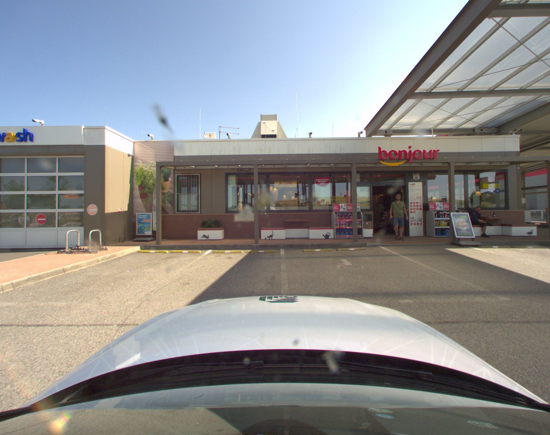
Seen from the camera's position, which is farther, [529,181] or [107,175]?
[529,181]

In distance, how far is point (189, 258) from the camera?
25.6 ft

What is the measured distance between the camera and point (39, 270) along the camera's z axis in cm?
514

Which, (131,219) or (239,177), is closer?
(131,219)

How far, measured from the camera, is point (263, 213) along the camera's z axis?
33.9 ft

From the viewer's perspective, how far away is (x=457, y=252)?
23.7ft

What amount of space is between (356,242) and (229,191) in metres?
5.72

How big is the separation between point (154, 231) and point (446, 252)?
36.0 feet

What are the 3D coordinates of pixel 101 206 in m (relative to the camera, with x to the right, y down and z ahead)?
(-6.39, -0.42, 8.64)

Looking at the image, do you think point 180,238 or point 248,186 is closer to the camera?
point 180,238

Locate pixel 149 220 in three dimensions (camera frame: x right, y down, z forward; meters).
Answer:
(-5.25, 0.11, 9.85)

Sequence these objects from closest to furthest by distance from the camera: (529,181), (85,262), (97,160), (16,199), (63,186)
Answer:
(85,262), (97,160), (16,199), (63,186), (529,181)

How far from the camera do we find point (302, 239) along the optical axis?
9710 millimetres

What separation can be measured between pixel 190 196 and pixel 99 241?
3643 millimetres

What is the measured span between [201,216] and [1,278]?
6.20 metres

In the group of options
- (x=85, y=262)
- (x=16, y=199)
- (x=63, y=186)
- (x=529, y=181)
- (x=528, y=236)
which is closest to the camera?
(x=85, y=262)

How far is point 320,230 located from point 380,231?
497 cm

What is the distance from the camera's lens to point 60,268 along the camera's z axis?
17.6 ft

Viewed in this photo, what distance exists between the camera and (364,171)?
10296 mm

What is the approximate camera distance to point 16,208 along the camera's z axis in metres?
10.3

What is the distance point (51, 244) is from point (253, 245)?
768 cm

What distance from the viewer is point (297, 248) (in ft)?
27.2

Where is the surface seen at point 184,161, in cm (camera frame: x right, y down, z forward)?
(-341, -208, 873)
